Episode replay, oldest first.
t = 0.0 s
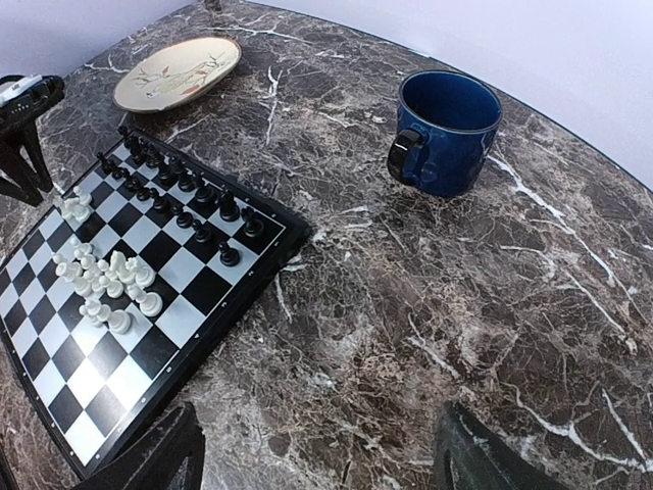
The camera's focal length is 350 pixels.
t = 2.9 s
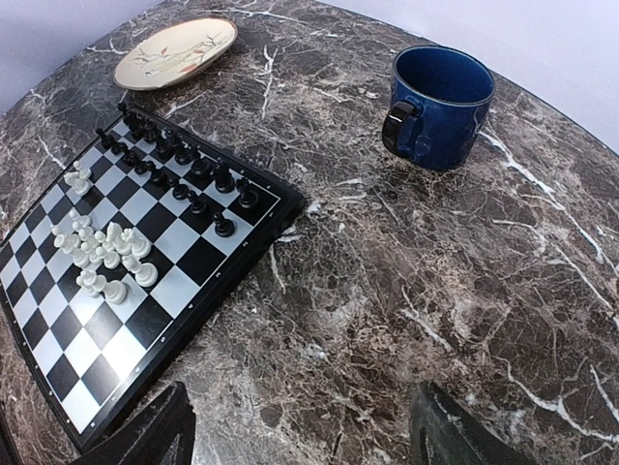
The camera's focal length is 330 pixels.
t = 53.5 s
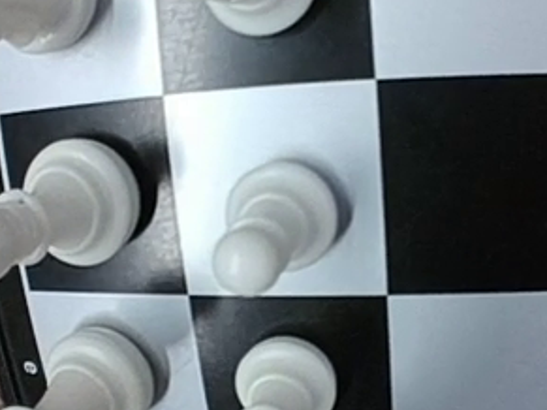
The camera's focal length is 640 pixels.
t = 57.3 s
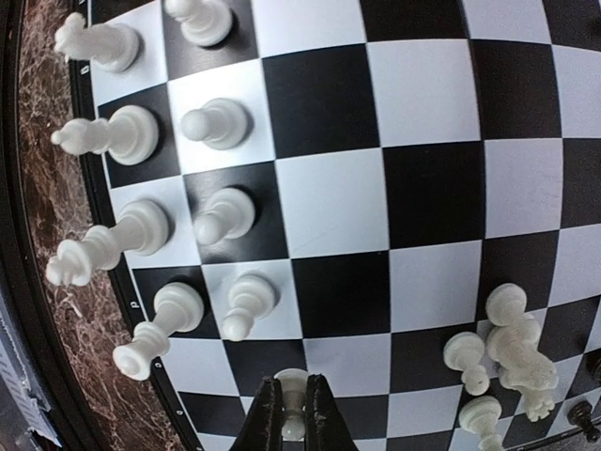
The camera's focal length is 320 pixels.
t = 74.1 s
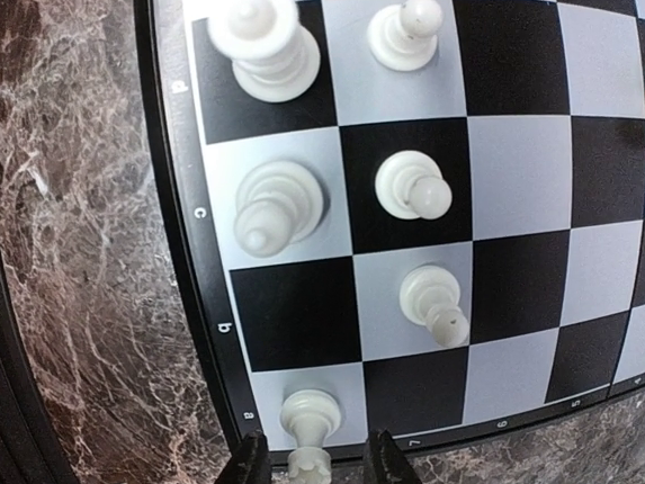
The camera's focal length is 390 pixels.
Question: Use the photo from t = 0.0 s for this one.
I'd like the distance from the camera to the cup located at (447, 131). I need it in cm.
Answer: 23.5 centimetres

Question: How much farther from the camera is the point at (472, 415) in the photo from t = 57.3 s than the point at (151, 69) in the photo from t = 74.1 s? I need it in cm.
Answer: 2.3 centimetres

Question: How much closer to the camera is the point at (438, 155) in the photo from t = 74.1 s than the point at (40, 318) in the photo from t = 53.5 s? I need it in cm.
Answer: 2.2 centimetres

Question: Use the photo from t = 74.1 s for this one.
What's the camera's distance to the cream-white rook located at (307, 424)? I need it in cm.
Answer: 9.6 centimetres

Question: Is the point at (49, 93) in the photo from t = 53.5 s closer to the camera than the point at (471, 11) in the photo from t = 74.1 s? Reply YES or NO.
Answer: NO

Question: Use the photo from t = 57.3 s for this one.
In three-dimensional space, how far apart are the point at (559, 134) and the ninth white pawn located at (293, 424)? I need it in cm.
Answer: 12.3 centimetres

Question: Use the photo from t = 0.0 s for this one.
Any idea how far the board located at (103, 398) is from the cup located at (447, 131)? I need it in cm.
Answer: 33.0 centimetres

